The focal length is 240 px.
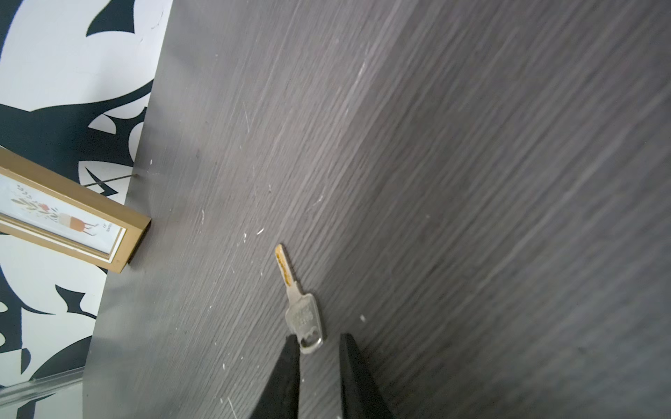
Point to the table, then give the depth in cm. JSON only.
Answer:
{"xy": [472, 182], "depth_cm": 7.3}

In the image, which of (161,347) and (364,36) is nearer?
(364,36)

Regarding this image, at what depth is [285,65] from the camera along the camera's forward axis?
144mm

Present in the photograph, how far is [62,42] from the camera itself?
0.335 m

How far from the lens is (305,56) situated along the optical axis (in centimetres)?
13.2

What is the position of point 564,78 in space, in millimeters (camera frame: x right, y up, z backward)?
(64, 33, -61)

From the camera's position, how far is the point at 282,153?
0.139 m

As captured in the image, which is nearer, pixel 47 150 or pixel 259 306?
pixel 259 306

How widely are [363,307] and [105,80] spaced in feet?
1.703

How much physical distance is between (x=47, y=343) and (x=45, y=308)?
0.423 feet

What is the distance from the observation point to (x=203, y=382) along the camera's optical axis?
18.1cm

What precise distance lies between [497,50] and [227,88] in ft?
0.615

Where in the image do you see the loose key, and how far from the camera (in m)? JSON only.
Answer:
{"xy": [303, 315], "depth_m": 0.114}

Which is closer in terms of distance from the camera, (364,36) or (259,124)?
(364,36)

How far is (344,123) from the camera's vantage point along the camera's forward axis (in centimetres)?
10.9

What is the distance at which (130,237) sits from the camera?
0.318m

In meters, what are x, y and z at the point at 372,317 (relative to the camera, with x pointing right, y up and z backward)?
(0.020, -0.039, -0.092)

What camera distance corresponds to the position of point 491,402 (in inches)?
2.59

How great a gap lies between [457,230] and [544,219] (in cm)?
2.1
